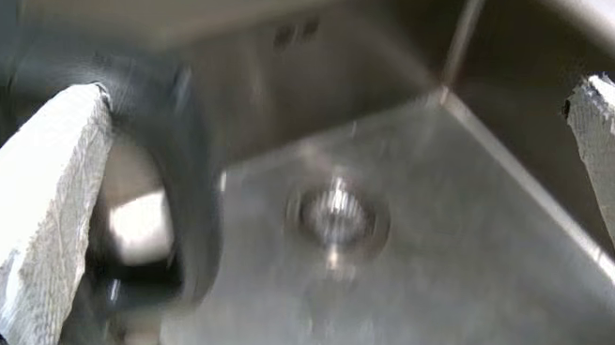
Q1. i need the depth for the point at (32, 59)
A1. 16.4 centimeters

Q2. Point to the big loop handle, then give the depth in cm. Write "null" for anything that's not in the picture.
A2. (164, 161), 18.5 centimeters

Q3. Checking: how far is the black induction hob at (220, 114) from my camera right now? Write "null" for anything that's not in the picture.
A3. null

